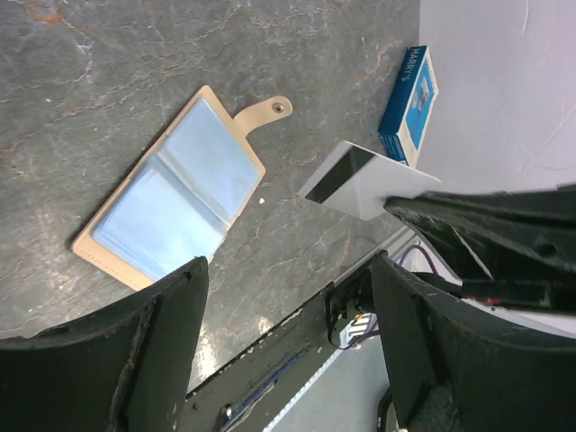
Query: I'm trying to figure out if the surface at column 305, row 390 or the surface at column 421, row 33 is closer to the camera. Which?
Result: surface at column 305, row 390
Query: I'm trying to figure out if the surface at column 144, row 382 or the surface at column 198, row 243 is closer to the camera. Which?
Result: surface at column 144, row 382
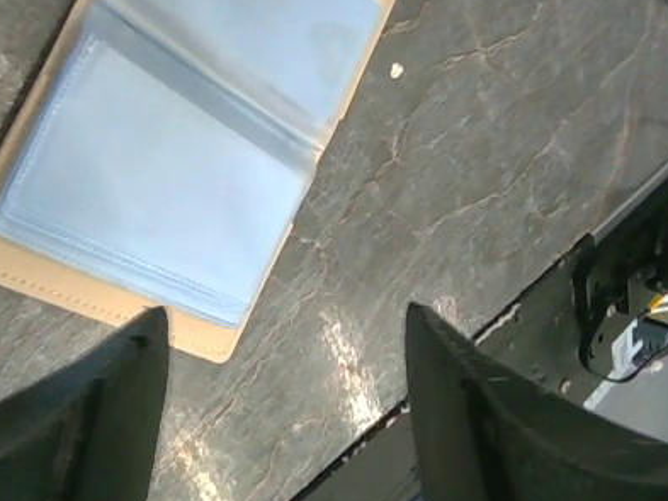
Query: I'm trying to figure out if the surface at column 135, row 467 or the surface at column 109, row 77 is closer to the camera. Which?
Result: surface at column 135, row 467
Query: I'm trying to figure out if the surface at column 296, row 41 or the surface at column 493, row 36 is closer to the camera. Which?
Result: surface at column 296, row 41
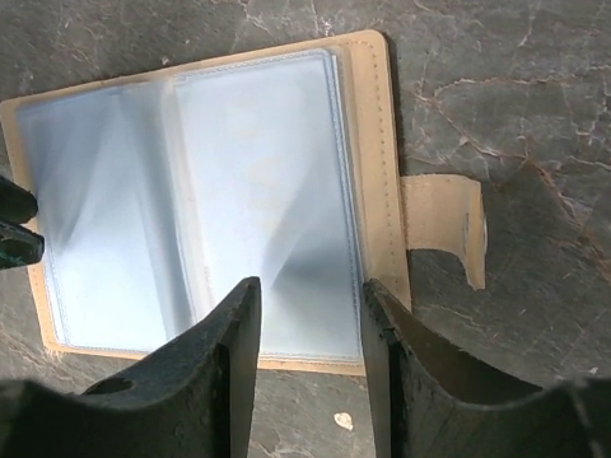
Query: I'm trying to figure out if the surface at column 205, row 143 or the surface at column 486, row 55 is closer to the camera. Which?
Result: surface at column 486, row 55
Query: I'm trying to figure out if the surface at column 574, row 257 or the surface at column 121, row 143 is closer to the camera. Which?
Result: surface at column 574, row 257
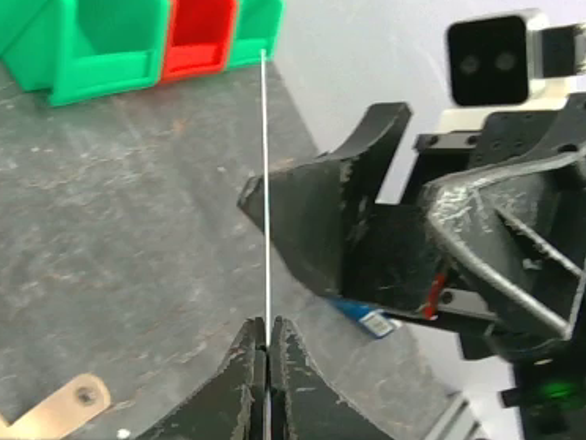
Query: I'm trying to figure out if the surface at column 325, row 35 or the surface at column 233, row 407 is closer to the camera. Which?
Result: surface at column 233, row 407
Query: I'm trying to figure out if the surface at column 314, row 264 or the surface at column 512, row 268 is closer to the camera. Which?
Result: surface at column 512, row 268
